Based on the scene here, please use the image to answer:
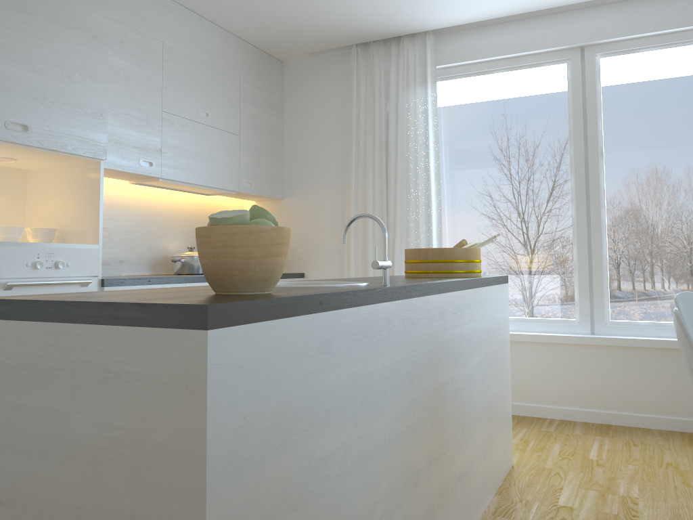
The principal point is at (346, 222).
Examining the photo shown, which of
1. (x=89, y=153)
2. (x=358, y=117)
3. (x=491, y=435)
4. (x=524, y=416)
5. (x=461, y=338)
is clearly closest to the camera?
(x=461, y=338)

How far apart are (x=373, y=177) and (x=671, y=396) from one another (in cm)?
241

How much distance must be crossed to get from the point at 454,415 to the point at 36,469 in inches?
56.0

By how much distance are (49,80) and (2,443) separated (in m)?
2.08

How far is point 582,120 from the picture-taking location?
400cm

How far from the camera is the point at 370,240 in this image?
446 centimetres

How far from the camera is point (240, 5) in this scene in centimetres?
391

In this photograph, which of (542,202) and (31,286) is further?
(542,202)

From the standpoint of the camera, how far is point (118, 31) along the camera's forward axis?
3399mm

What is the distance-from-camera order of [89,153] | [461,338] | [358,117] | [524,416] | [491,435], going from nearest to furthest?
[461,338], [491,435], [89,153], [524,416], [358,117]

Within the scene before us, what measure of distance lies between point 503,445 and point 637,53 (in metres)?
2.67

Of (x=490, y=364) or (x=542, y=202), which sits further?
(x=542, y=202)

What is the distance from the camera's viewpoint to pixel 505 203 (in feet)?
13.9

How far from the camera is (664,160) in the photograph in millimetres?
3804

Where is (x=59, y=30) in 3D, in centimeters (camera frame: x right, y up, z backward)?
(-135, 90, -281)

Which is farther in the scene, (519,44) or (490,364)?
(519,44)

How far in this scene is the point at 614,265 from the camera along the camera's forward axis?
3.89m

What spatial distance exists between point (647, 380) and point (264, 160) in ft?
10.1

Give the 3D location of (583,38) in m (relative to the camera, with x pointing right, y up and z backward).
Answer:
(1.57, 1.21, -3.97)

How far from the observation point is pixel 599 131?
397 cm

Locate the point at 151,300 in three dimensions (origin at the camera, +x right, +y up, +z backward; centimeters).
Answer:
(-34, -14, -104)

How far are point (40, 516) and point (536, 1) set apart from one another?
385 cm

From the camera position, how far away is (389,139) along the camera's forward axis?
4434mm
